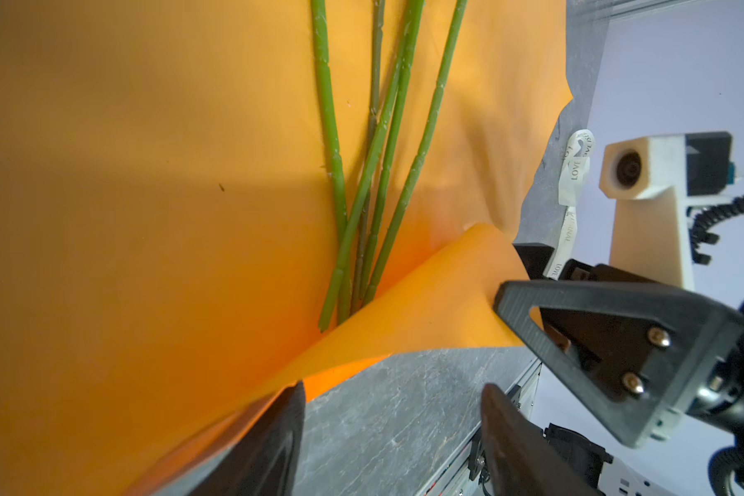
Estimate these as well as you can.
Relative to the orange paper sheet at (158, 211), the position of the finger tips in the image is lower.
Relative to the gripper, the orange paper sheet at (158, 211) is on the left.
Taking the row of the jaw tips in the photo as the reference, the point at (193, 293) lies above it.
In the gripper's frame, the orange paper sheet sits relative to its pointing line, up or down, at 6 centimeters up.
